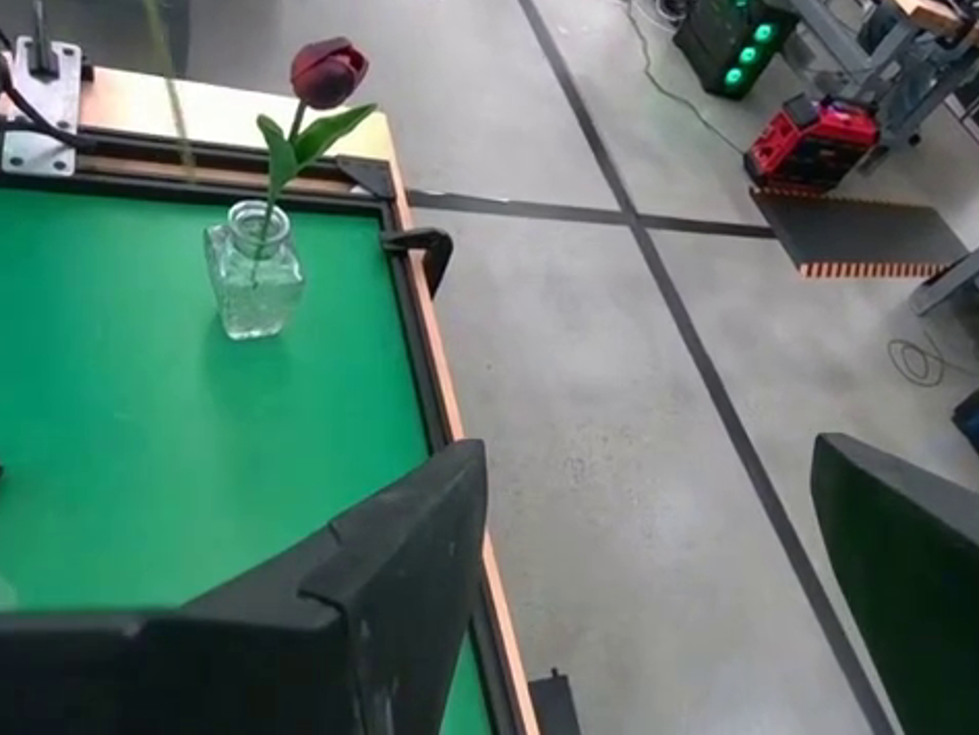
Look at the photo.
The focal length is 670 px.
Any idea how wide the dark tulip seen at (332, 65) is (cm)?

4.4

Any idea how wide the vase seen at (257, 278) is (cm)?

6.6

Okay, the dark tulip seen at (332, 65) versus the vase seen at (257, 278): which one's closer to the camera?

dark tulip

